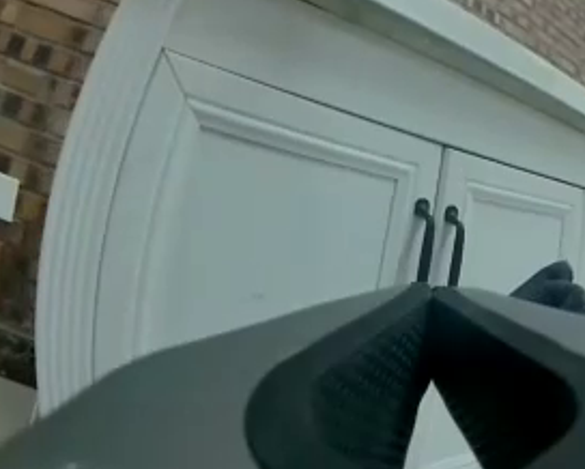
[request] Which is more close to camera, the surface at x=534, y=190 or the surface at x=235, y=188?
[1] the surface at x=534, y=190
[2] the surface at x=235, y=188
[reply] [2] the surface at x=235, y=188
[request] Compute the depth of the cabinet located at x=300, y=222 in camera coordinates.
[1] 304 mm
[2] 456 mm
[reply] [1] 304 mm
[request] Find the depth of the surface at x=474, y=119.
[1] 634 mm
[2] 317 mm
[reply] [2] 317 mm
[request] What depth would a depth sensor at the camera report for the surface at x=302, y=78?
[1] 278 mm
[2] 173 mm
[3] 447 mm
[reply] [1] 278 mm
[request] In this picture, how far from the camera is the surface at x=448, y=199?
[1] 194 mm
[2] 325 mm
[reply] [2] 325 mm
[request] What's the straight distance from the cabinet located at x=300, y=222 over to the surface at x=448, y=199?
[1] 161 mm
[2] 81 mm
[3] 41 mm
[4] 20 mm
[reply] [1] 161 mm
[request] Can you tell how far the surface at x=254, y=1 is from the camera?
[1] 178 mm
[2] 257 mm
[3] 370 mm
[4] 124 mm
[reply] [2] 257 mm
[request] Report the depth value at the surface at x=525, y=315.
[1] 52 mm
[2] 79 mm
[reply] [2] 79 mm
